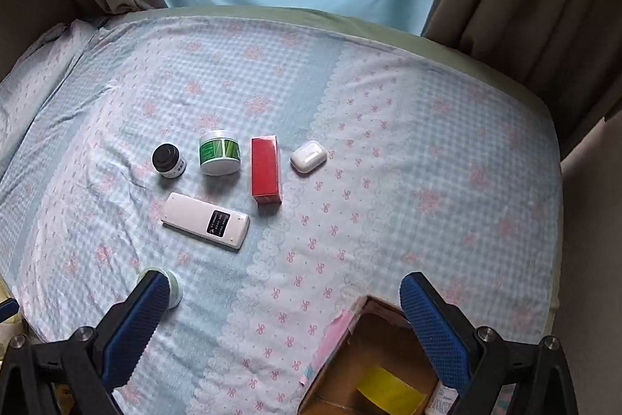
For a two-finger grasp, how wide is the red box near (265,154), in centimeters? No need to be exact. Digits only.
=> 5
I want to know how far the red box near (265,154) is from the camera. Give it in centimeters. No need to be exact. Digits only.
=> 44
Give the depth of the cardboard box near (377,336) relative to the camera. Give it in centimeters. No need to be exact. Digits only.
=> 35
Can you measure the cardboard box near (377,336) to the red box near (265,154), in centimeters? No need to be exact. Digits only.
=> 33
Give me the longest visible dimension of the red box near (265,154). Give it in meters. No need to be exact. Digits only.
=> 0.11
